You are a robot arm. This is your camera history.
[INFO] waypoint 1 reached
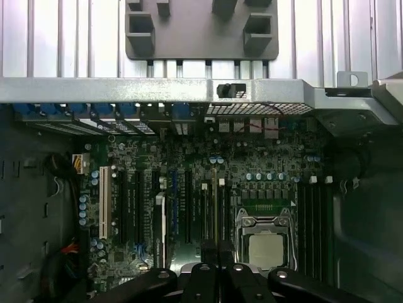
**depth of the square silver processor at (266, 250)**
About 30.8 centimetres

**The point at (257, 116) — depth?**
About 28.9 centimetres

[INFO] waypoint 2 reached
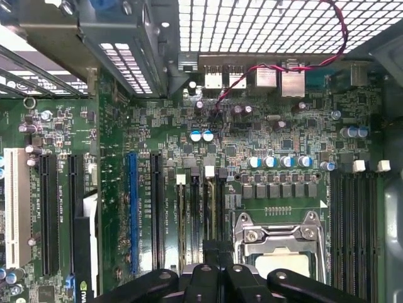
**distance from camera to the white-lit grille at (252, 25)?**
About 12.6 centimetres

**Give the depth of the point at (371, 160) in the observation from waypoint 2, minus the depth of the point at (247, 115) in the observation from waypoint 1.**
-10.0 centimetres

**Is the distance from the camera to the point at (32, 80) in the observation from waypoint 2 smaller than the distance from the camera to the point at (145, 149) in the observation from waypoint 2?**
Yep

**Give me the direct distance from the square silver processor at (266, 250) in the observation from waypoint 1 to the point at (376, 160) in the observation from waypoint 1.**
About 15.9 centimetres

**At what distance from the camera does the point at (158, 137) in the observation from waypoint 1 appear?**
About 31.5 centimetres

